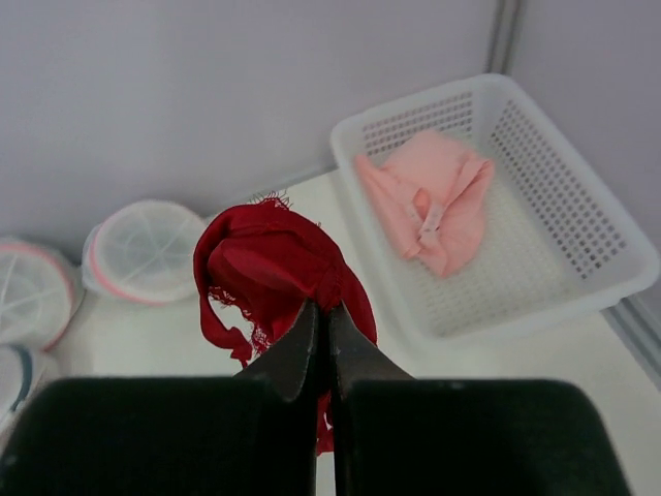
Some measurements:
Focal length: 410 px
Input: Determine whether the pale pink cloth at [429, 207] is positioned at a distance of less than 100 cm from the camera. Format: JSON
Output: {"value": true}
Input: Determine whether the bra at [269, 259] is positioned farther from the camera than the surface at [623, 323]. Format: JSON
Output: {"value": false}
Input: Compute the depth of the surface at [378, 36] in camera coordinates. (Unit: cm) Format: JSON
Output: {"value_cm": 49.9}
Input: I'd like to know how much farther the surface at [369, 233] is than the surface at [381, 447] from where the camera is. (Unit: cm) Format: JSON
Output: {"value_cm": 43.4}
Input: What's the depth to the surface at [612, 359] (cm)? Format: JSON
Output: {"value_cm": 44.8}
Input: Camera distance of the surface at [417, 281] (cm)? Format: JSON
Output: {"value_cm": 52.9}
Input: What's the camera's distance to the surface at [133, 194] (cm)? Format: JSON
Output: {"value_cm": 59.1}
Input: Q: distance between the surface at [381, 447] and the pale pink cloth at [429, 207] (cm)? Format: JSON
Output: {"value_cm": 51.5}
